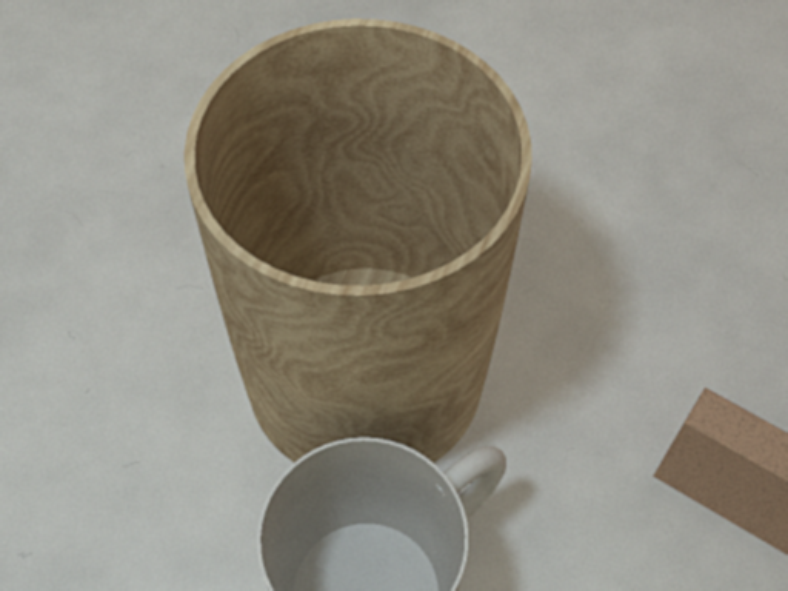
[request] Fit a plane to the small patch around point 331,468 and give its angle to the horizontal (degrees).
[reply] 88 deg
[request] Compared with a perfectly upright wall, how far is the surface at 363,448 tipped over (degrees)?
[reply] 1 deg
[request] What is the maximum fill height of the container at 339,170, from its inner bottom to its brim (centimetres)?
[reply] 17 cm
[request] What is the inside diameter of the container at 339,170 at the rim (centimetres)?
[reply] 11 cm
